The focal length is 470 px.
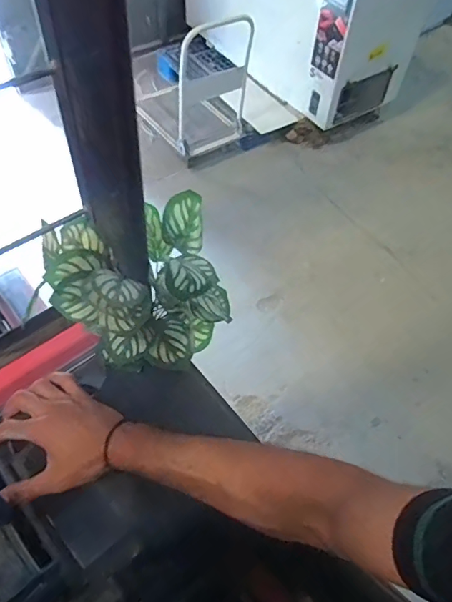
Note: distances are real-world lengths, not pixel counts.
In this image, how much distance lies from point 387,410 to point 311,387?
1.261 ft

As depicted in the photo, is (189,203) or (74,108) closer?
(74,108)

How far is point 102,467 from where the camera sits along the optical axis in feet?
1.64

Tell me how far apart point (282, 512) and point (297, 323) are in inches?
79.69

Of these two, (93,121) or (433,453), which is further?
(433,453)

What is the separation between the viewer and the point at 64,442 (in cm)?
50.4

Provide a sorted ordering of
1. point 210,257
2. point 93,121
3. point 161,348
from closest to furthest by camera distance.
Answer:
point 93,121
point 161,348
point 210,257

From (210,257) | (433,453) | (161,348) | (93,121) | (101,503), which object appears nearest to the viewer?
(93,121)

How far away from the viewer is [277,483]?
0.43 metres

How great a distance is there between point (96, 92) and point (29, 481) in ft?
1.27

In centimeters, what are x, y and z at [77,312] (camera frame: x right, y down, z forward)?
(-18.3, 1.5, 57.8)

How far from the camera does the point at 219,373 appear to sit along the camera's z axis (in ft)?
7.26

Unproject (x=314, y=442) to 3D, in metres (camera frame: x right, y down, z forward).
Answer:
(0.400, 0.642, 2.100)

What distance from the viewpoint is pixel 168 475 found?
48.0cm

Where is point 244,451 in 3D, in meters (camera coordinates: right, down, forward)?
(0.018, 0.148, 0.457)

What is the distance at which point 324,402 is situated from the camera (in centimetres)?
219.0

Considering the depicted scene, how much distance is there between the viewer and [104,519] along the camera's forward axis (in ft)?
1.73

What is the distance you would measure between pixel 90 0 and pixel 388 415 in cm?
218.8

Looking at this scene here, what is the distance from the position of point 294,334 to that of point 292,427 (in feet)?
1.62

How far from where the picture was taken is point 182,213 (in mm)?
555

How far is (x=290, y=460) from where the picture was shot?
43.3cm

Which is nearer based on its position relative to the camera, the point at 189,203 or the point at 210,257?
the point at 189,203

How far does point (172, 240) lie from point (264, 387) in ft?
5.67
